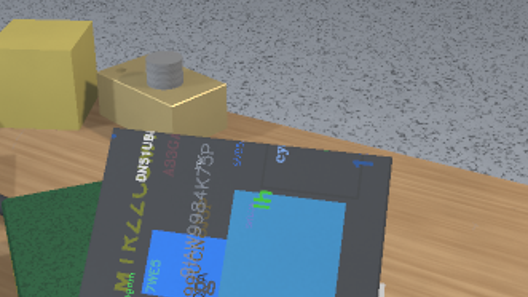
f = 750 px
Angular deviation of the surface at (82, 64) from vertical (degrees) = 0
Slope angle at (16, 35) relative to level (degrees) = 0
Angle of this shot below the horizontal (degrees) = 29
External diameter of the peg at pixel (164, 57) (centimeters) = 2.0
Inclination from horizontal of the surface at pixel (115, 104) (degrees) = 90
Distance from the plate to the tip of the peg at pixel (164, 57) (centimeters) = 1.4
